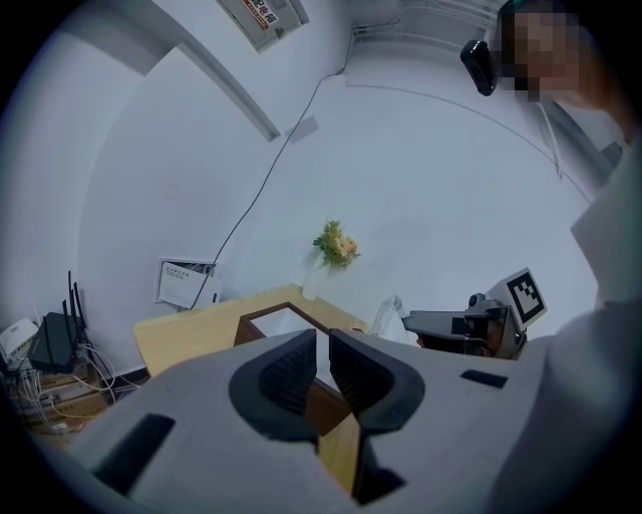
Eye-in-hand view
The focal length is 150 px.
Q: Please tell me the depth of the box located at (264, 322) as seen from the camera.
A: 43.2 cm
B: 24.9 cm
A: B
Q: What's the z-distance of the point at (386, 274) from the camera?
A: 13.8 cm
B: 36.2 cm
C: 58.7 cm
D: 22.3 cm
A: C
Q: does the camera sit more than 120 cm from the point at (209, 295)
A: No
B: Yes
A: A
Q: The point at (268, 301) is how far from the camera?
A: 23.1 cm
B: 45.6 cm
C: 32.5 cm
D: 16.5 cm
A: B
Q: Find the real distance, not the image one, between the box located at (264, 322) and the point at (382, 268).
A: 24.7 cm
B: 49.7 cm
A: B
